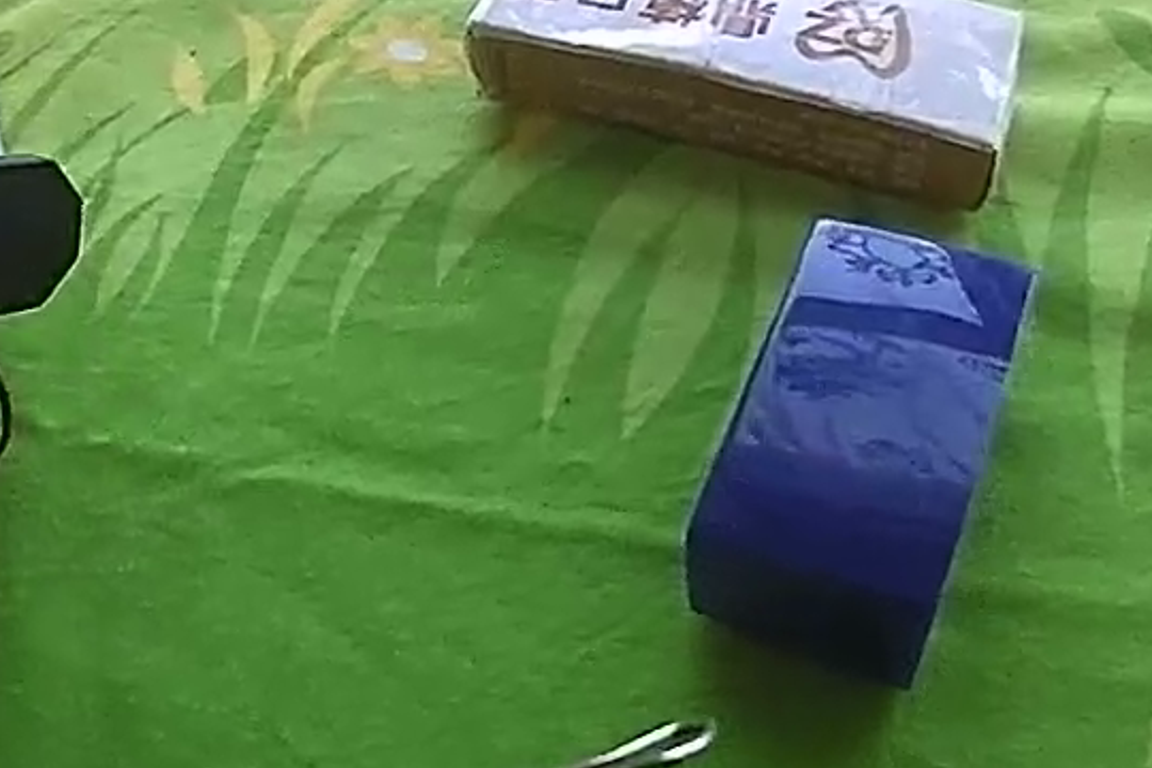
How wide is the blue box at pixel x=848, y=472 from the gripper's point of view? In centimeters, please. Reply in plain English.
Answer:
Close to 2.7 cm.
